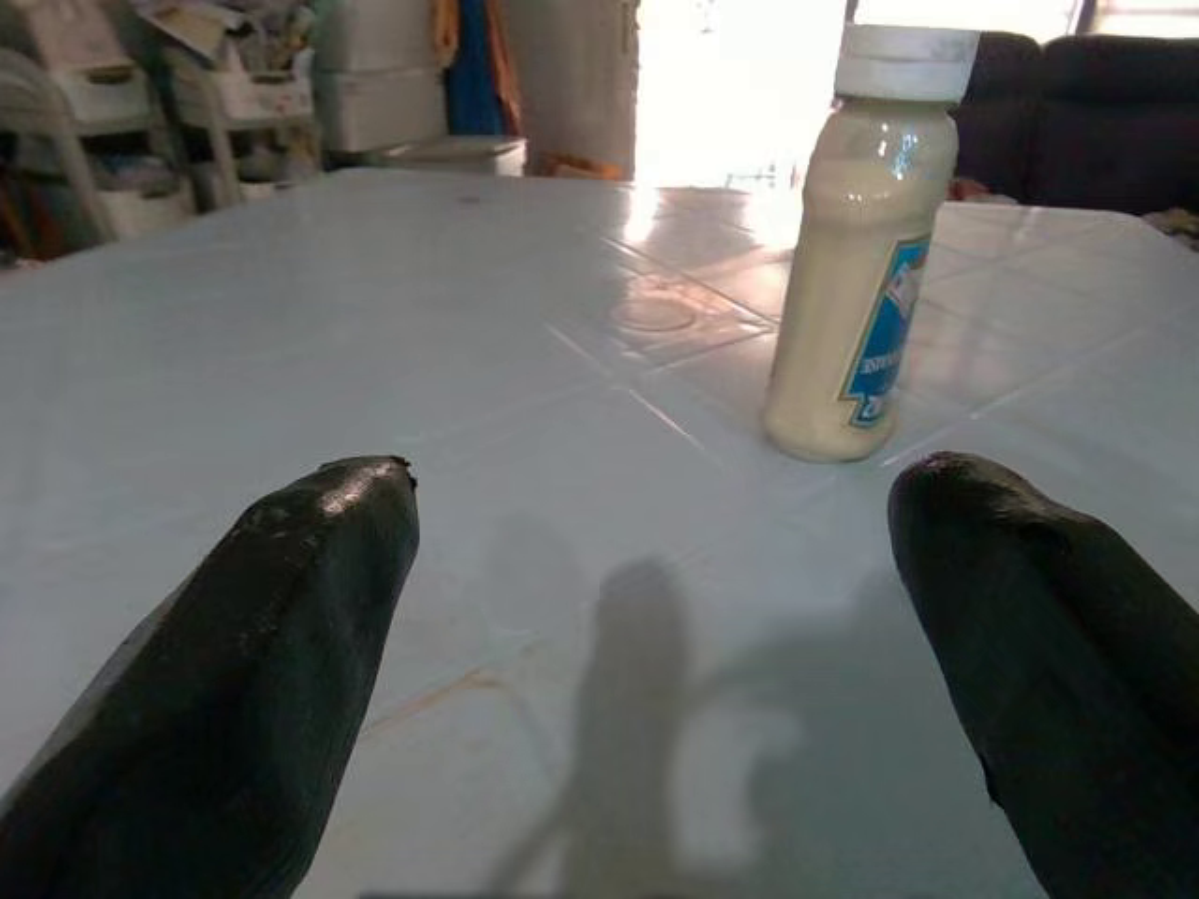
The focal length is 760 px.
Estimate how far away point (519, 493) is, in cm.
26.3
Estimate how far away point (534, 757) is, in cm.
17.1
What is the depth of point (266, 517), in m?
0.076
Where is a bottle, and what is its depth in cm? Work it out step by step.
Position in the image: (885, 158)
Edge pixels: (803, 225), (925, 253)
Size in pixels = √((925 − 803)² + (253 − 225)²) = 125 px
Real size ≈ 4.0 cm
Distance = focal length × real size ÷ size in pixels = 760 × 4.0 ÷ 125 = 24.3 cm
